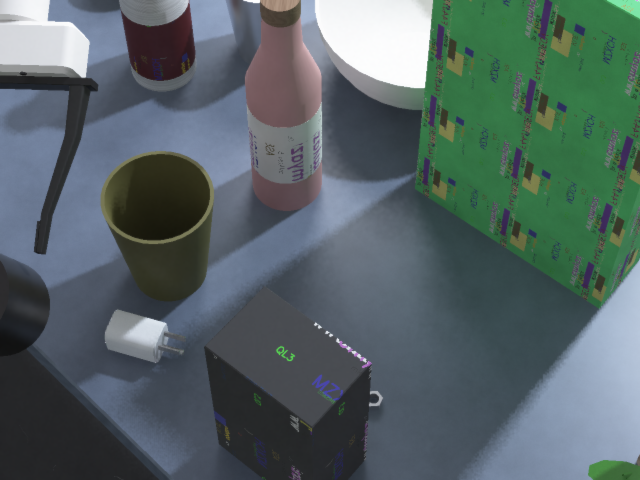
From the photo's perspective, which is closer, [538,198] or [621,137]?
[621,137]

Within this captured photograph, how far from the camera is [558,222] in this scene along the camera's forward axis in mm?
1063

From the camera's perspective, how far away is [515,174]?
105.7 centimetres

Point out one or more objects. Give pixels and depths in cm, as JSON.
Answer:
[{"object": "box", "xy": [288, 393], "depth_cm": 89.3}, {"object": "cup", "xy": [161, 212], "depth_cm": 111.5}]

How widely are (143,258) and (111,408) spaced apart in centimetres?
12.1

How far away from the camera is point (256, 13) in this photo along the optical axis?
1.18 m

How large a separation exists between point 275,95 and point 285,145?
5.7 centimetres

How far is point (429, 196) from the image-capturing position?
116.6cm

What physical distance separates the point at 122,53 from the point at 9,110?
117mm

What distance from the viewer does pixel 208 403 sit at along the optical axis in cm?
106.2

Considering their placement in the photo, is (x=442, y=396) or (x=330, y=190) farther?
(x=330, y=190)

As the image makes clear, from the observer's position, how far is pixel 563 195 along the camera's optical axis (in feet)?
3.39

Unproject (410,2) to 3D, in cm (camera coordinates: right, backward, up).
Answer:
(8.4, -127.0, 22.2)

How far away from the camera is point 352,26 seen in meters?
1.25

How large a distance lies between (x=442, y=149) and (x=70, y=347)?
339 mm

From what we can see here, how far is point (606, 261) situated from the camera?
3.461ft

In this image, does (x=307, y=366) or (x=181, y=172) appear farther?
(x=181, y=172)

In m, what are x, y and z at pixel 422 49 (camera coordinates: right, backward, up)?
(0.095, -1.256, 0.176)
